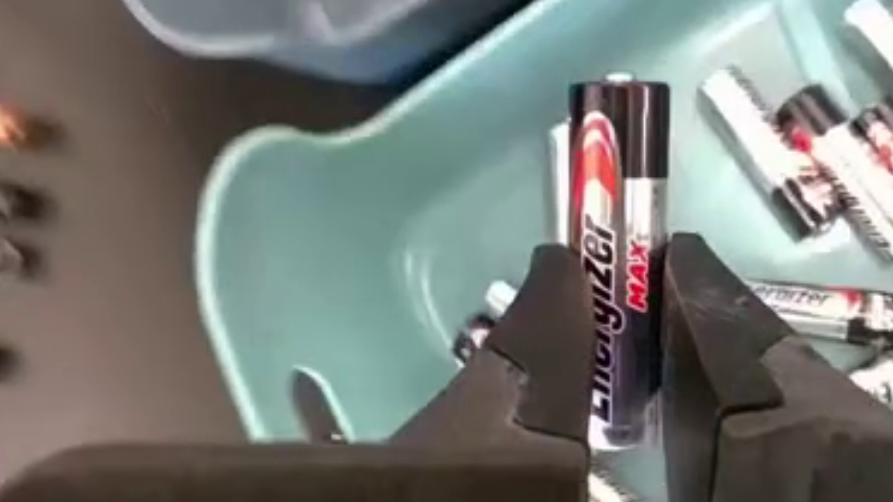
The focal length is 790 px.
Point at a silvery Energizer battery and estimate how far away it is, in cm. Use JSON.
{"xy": [783, 169], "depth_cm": 20.3}
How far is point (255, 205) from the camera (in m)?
0.182
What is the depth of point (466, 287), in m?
0.233
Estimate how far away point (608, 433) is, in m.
0.089
